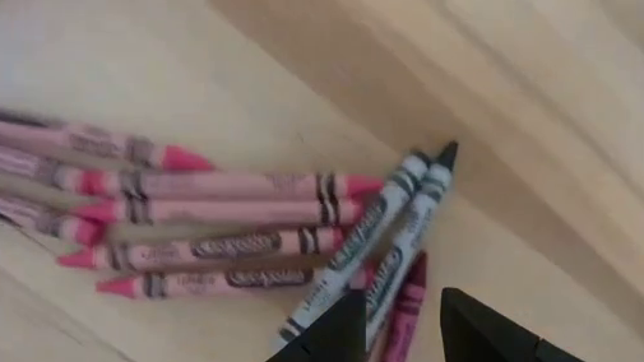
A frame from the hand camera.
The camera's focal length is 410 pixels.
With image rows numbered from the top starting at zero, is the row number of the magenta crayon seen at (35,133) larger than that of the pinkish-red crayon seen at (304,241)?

no

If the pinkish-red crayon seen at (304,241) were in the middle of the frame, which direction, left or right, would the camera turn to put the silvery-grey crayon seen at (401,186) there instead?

right

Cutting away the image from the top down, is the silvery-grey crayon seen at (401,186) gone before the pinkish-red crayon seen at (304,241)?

yes

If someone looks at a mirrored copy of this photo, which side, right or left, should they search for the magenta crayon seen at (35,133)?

right

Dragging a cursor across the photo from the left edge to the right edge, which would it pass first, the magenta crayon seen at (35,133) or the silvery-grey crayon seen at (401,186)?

the magenta crayon

